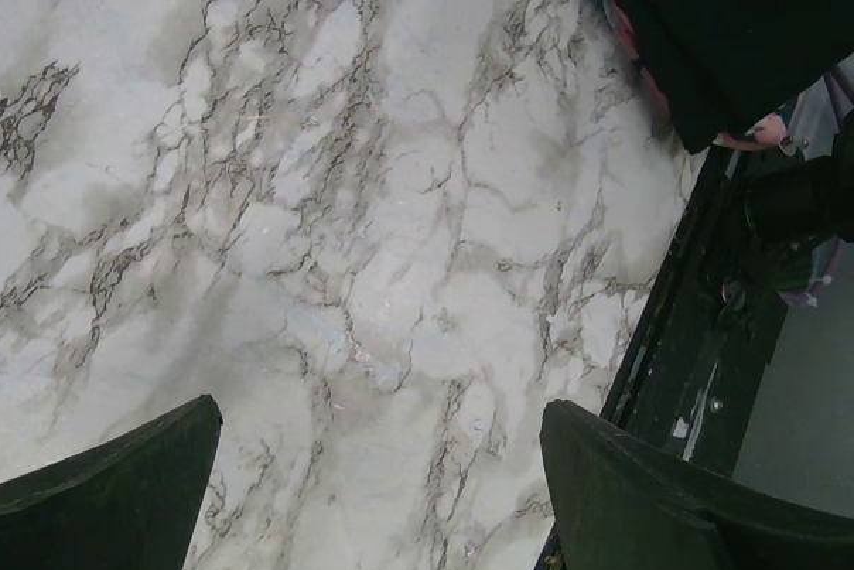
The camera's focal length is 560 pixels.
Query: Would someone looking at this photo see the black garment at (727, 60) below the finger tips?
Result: no
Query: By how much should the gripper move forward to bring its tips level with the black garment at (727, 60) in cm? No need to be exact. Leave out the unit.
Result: 34
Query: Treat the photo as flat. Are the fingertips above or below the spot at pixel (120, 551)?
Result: above
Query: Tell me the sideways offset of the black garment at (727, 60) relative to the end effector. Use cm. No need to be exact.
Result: right: 25
